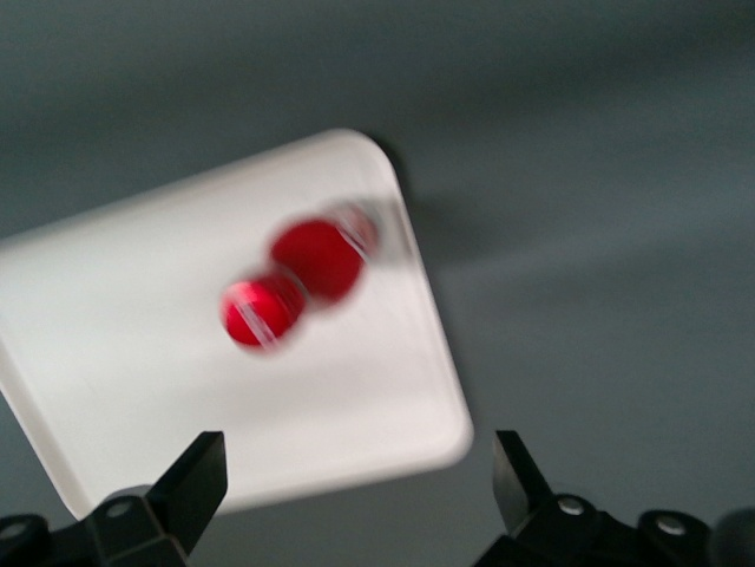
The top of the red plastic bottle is one hundred forty-nine millimetres above the table.
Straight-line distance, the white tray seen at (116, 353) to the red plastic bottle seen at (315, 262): two hundred forty-one millimetres.
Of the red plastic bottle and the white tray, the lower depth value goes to the red plastic bottle.
